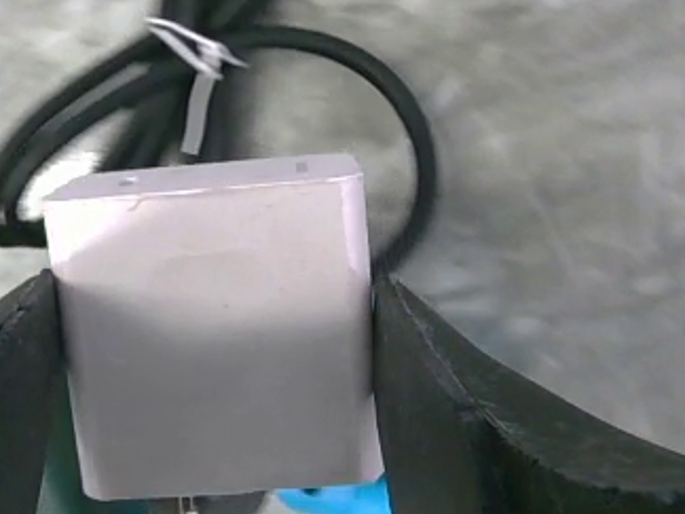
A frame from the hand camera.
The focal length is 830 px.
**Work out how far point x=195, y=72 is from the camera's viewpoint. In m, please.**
Roughly 0.232 metres.

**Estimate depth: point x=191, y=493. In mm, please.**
About 146 millimetres.

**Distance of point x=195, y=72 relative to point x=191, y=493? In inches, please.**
They're about 5.1 inches apart.

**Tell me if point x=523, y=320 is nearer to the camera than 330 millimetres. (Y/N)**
Y

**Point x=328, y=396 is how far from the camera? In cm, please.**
Maybe 14.5 centimetres.

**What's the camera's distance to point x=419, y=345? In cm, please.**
Maybe 11.1 centimetres.

